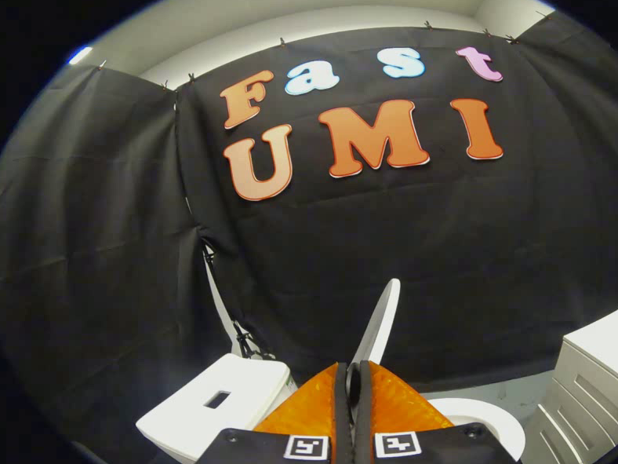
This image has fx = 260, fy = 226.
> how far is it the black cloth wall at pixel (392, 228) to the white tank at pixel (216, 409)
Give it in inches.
32.2
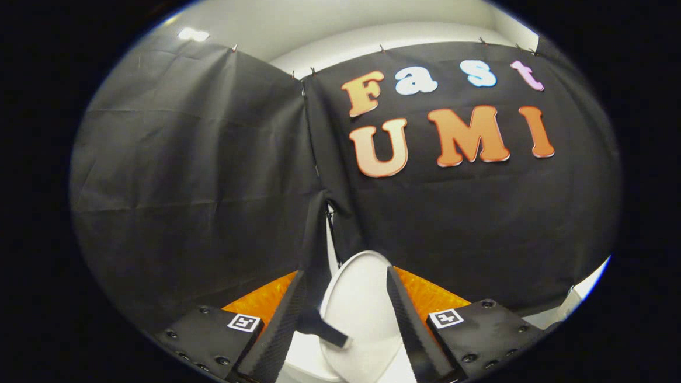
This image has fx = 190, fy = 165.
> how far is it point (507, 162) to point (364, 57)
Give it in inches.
36.2
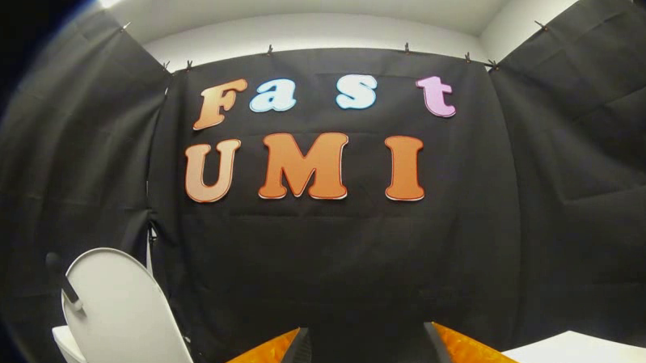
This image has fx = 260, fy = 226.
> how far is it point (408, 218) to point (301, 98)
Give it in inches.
31.6
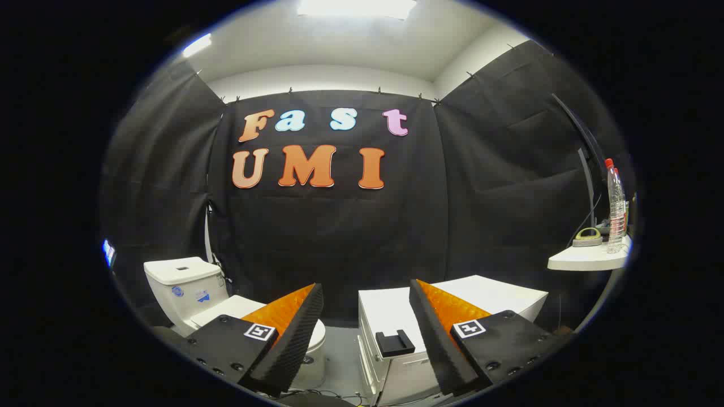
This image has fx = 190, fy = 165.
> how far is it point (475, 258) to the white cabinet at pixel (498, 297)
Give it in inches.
25.8
